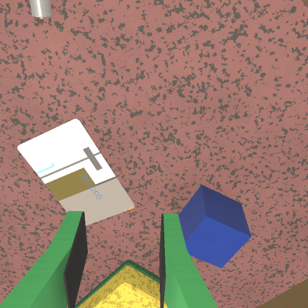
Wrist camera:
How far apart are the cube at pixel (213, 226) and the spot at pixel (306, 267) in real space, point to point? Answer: 12.6 centimetres
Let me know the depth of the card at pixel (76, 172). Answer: 24.0 centimetres
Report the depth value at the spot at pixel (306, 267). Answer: 28.1 centimetres
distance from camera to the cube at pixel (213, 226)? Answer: 21.4 centimetres
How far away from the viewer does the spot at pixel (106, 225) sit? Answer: 26.6 centimetres
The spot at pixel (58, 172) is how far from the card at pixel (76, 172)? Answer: 1.4 centimetres
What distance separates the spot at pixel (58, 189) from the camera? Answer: 24.9 centimetres
